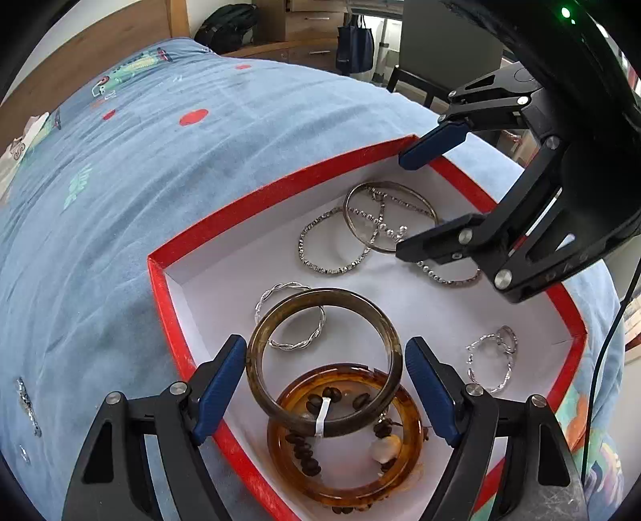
Point (x=143, y=306) has a depth from the camera of 12.6 centimeters.
In the comparison between the red-rimmed white box at (x=277, y=188) and point (x=323, y=133), the closer to the camera is the red-rimmed white box at (x=277, y=188).
From where the picture was taken, point (x=380, y=313) is about 11.9 centimeters away.
